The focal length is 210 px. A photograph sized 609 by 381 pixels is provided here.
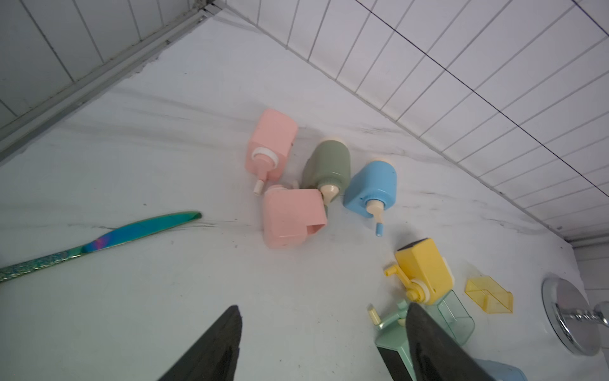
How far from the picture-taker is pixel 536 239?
57.8cm

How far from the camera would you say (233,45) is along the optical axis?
407 mm

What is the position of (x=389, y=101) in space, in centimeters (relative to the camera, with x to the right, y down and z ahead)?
(17.9, -20.4, 51.7)

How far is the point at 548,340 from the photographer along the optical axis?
0.452 meters

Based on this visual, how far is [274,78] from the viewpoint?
416mm

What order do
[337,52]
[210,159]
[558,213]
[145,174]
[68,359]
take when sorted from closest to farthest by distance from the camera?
[68,359], [145,174], [210,159], [337,52], [558,213]

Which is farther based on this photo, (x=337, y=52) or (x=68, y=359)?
(x=337, y=52)

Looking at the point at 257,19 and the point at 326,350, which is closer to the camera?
the point at 326,350

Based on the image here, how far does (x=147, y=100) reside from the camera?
303mm

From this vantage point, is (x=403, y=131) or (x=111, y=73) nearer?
(x=111, y=73)

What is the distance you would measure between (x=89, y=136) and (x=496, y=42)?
63.1cm

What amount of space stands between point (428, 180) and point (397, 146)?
10.2 cm

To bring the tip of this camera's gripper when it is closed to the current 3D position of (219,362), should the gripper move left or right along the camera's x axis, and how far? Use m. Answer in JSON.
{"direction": "left", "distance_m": 0.034}

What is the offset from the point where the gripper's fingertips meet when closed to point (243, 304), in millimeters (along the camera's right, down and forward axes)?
(-87, 77, 162)

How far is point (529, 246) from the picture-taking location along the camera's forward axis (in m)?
0.552

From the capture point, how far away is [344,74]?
1.655 ft

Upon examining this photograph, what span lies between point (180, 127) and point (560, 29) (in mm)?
607

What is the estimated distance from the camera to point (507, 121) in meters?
0.466

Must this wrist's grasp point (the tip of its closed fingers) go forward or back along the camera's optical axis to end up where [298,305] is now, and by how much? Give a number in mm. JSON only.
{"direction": "forward", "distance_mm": 186}

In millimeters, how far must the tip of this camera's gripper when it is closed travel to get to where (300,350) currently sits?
216

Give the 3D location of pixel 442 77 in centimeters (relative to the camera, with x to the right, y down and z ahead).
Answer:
(26.4, -22.1, 44.4)

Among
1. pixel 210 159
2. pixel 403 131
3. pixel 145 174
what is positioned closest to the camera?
pixel 145 174

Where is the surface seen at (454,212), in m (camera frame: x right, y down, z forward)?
(0.313, 0.044, 0.483)

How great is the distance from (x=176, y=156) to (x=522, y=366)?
682 millimetres

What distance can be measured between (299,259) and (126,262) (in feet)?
0.646

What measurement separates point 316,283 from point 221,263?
0.129 meters

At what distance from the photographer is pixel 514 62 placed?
390 mm
